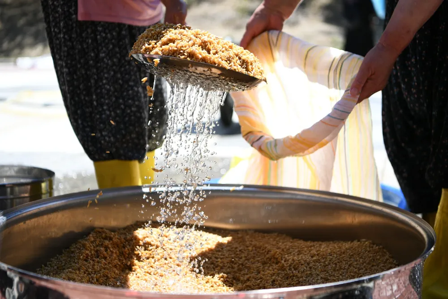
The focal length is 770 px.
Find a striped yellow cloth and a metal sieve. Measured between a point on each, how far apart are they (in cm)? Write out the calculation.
Striped yellow cloth: at (306, 121), depth ≈ 236.8 cm
Metal sieve: at (196, 73), depth ≈ 192.7 cm
Offset in the image plane ≈ 33.5 cm
Depth offset = 236.8 - 192.7 = 44.1 cm
Total distance = sqrt(offset in the image plane^2 + depth offset^2) = sqrt(33.5^2 + 44.1^2) = 55.4 cm
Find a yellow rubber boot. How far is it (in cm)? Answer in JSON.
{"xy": [117, 173], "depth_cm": 235.3}
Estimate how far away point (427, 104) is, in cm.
213.4
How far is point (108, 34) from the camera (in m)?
2.275
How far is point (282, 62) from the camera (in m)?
2.394
